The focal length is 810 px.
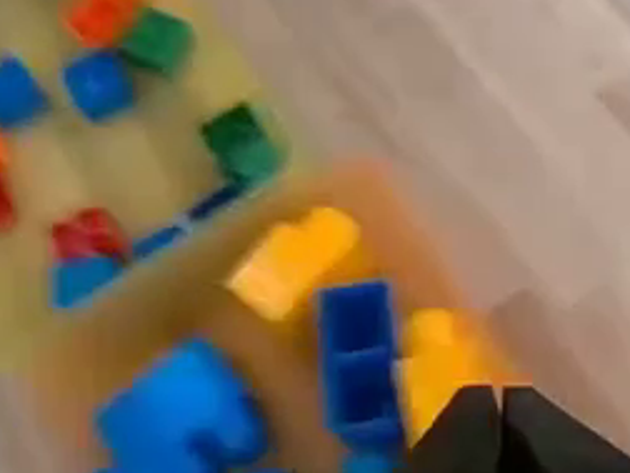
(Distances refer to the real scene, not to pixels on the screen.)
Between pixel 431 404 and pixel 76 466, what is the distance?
0.20m

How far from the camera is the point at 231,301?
1.412 feet

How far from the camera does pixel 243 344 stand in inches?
16.53

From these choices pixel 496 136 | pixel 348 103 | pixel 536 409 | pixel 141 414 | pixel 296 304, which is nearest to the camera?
pixel 536 409

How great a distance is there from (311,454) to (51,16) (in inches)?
13.16

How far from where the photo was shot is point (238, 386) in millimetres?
388

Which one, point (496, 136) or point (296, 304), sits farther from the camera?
point (496, 136)

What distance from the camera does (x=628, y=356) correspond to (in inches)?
14.75

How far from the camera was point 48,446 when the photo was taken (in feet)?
1.40

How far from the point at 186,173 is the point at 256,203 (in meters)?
0.05

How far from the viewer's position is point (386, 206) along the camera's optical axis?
437 mm

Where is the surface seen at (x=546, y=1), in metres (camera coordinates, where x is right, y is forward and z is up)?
(0.136, 0.469, 0.138)

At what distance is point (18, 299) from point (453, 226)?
0.24 m

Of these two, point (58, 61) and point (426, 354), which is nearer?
point (426, 354)

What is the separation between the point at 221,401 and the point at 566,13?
11.41 inches

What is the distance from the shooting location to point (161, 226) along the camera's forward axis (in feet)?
1.53

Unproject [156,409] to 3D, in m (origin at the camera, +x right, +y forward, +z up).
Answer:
(-0.072, 0.387, -0.080)

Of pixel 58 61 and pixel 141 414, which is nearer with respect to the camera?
pixel 141 414

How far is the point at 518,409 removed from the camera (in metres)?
0.09

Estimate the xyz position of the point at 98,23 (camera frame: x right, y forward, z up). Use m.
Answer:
(-0.124, 0.507, 0.124)

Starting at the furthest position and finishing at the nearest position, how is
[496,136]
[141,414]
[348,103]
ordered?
1. [348,103]
2. [496,136]
3. [141,414]

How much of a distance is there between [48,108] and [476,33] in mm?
260

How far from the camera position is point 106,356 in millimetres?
437
